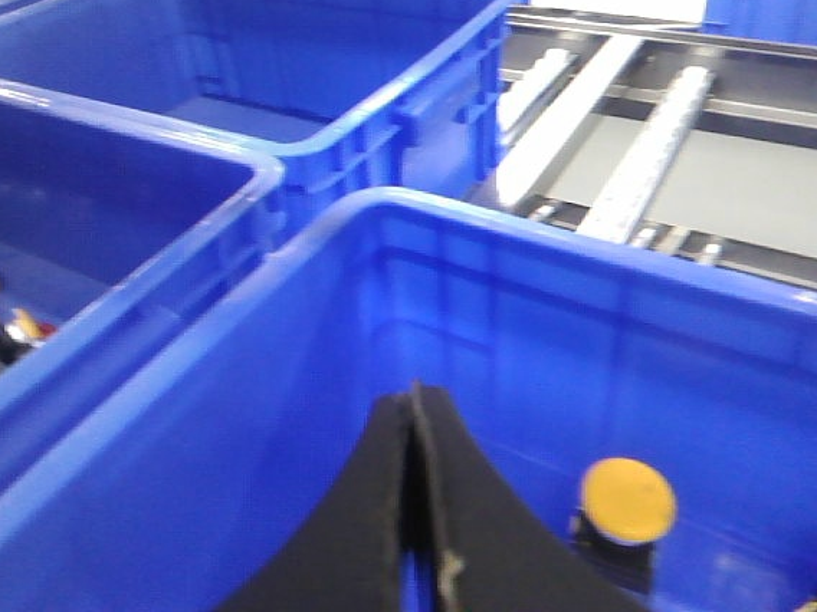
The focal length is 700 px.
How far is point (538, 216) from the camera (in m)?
0.616
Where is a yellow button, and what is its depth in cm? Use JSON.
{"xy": [627, 497], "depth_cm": 29.5}
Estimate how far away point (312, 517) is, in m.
0.079
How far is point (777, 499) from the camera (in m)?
0.322
